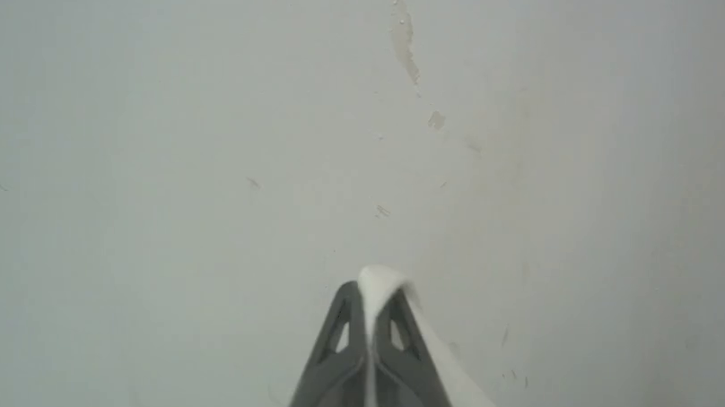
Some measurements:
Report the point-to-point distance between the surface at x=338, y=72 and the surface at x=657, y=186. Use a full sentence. The Euclidean distance from the surface at x=338, y=72 to the surface at x=657, y=186 measures 39.0 cm.
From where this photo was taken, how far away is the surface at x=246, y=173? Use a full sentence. The camera sees the surface at x=246, y=173 at a depth of 39.4 cm.
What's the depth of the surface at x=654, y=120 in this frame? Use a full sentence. The distance between the lens and the surface at x=654, y=120 is 48.6 cm.
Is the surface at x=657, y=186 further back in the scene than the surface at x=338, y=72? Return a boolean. True
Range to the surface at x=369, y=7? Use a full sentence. From the lens, the surface at x=369, y=7 is about 39.9 cm away.
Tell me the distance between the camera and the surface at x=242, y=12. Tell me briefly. The surface at x=242, y=12 is at a depth of 37.7 cm.
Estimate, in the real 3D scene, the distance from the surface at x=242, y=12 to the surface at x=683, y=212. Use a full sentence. Between the surface at x=242, y=12 and the surface at x=683, y=212, the distance is 53.4 cm.
